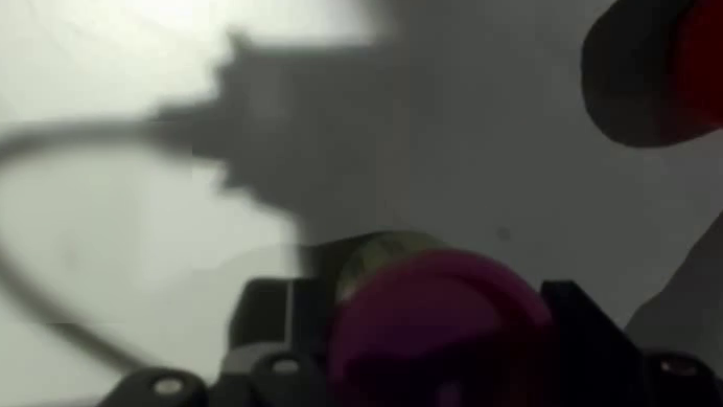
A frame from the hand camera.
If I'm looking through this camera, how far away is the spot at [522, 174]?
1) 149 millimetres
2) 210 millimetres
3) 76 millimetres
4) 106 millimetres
2
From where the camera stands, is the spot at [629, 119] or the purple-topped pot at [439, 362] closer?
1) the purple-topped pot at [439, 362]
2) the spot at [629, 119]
1
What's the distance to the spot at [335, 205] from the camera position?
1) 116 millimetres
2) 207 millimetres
2
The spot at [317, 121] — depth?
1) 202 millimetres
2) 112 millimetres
1
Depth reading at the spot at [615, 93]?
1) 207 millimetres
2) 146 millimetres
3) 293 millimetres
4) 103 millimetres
1
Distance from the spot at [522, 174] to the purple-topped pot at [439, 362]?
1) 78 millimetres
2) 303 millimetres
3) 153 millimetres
1
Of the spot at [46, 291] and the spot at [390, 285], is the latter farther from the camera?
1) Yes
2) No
2
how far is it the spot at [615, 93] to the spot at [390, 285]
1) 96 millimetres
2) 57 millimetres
1
